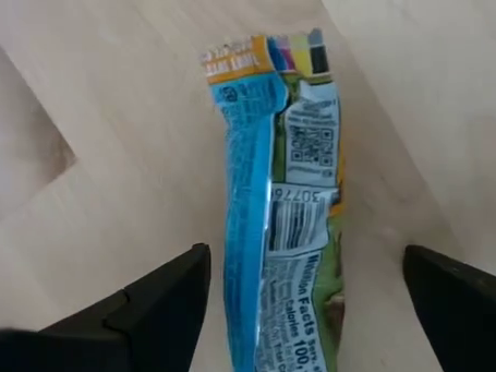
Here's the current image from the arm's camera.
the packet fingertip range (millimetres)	57
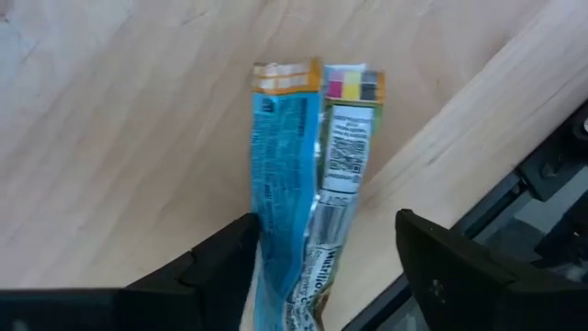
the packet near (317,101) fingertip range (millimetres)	45
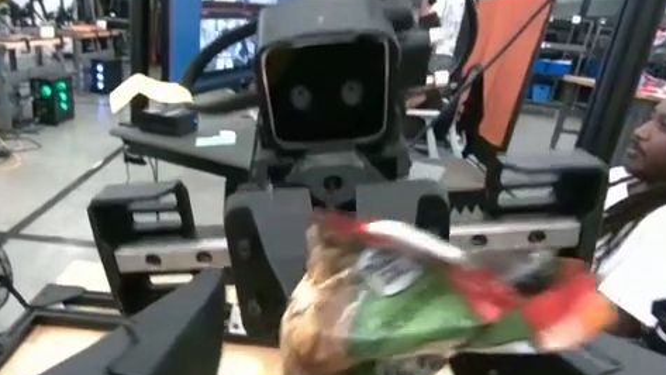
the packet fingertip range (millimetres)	37
